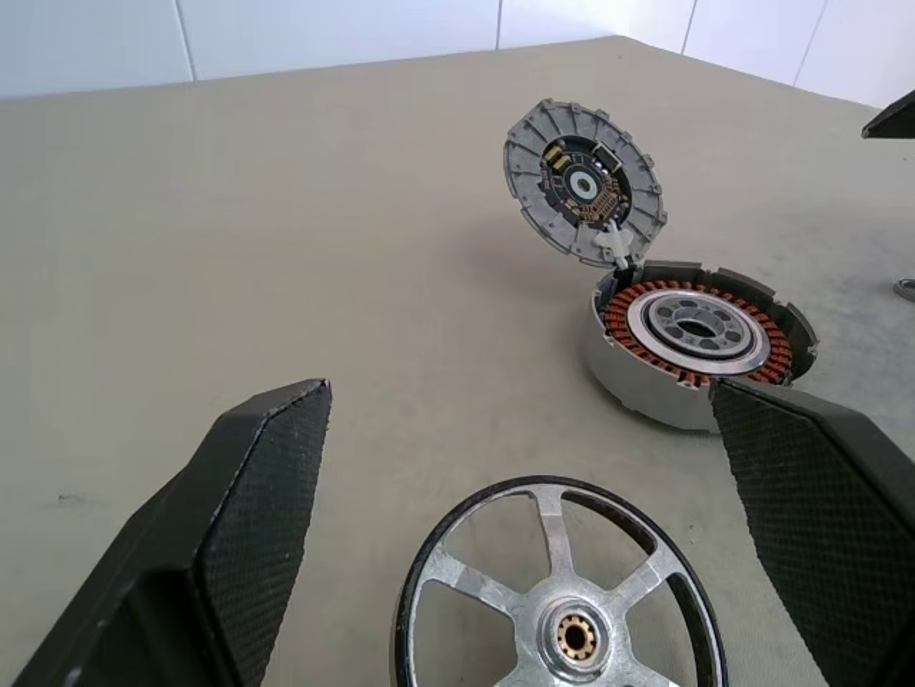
If the robot picked up the lid and set it down at the silver dark-rimmed spoked rotor, would the object move farther from the camera or closer to the camera?
(A) closer
(B) farther
A
Is the lid less than 10 centimeters wide from edge to edge?
(A) No
(B) Yes
B
